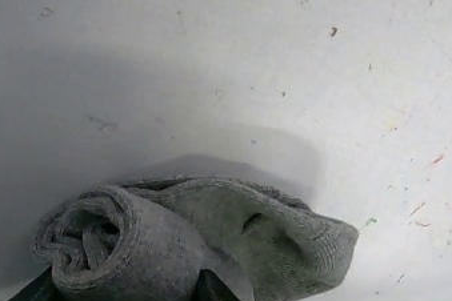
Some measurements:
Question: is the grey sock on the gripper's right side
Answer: Yep

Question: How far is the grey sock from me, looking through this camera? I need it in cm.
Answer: Around 13.5 centimetres

